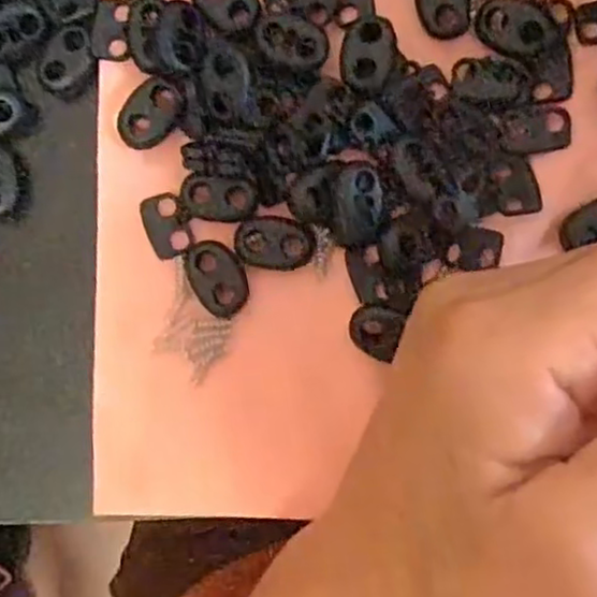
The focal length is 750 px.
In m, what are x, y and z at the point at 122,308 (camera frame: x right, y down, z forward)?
(-0.049, 0.003, 0.211)

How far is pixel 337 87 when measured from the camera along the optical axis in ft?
0.666

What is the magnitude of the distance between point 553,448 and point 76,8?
170mm

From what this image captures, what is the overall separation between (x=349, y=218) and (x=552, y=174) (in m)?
0.056

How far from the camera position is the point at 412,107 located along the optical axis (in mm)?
205

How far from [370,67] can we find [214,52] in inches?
1.72

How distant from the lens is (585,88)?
0.204 meters

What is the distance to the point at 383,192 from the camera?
20.2cm

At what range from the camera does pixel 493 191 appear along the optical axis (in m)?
0.204

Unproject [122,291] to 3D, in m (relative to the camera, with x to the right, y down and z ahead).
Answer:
(-0.050, -0.002, 0.211)

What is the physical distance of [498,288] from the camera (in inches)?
5.87

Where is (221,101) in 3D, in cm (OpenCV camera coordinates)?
(-2.1, -5.4, 20.3)

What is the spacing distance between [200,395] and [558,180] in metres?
0.114

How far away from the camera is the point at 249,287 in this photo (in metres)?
0.212

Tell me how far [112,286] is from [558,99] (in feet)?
0.440

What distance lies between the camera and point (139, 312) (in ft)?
0.695

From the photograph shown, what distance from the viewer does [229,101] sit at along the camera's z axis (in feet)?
0.667
